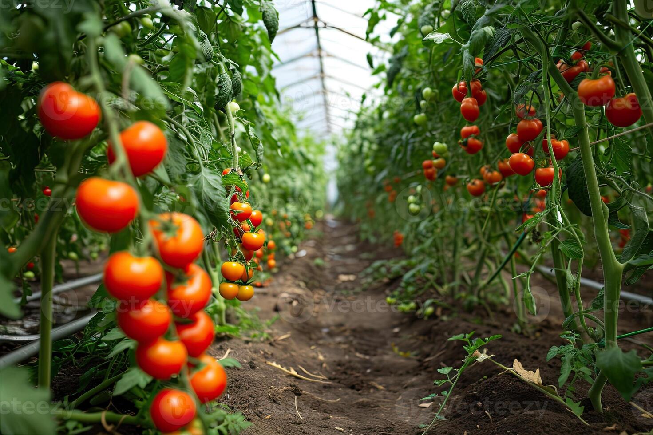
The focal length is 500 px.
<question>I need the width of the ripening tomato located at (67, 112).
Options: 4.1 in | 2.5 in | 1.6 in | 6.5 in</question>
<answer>2.5 in</answer>
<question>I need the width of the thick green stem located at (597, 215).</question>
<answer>0.8 in</answer>
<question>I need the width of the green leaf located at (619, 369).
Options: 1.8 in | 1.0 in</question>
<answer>1.8 in</answer>
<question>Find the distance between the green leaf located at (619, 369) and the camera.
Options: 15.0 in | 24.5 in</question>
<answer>24.5 in</answer>
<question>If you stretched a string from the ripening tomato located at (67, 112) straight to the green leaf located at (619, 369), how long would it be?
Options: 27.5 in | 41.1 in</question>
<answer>27.5 in</answer>
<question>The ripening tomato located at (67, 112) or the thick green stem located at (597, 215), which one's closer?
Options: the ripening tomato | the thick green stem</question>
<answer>the ripening tomato</answer>
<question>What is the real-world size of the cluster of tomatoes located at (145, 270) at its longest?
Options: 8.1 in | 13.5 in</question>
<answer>13.5 in</answer>
